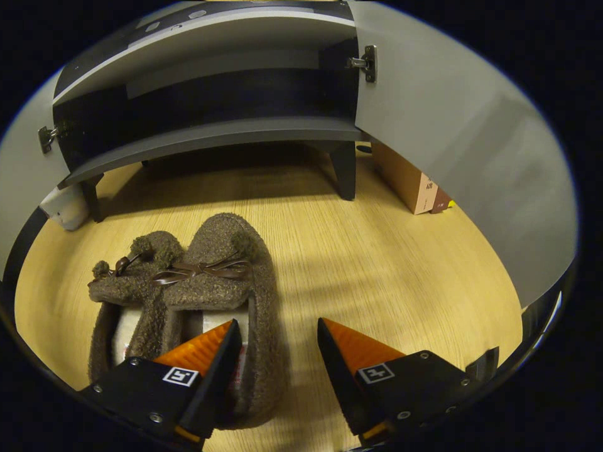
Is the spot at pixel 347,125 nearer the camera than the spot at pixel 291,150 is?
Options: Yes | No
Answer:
Yes
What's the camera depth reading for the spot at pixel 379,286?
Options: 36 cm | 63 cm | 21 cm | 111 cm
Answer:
21 cm
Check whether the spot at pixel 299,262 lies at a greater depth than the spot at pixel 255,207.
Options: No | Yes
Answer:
No
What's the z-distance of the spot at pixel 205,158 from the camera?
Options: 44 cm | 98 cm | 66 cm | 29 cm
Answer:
44 cm
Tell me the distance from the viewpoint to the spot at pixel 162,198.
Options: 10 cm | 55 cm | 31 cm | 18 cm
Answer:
31 cm
